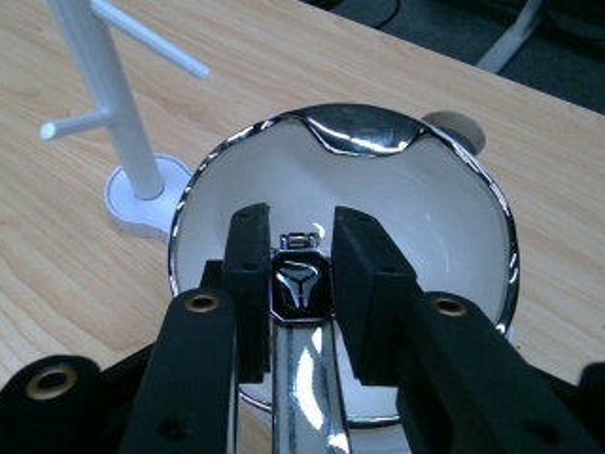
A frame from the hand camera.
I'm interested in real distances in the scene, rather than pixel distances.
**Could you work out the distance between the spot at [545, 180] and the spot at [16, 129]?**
39.4 centimeters

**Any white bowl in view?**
Yep

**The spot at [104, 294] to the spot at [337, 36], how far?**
29.6 centimeters

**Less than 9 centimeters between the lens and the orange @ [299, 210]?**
Not in the image

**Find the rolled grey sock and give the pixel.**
Not in this picture

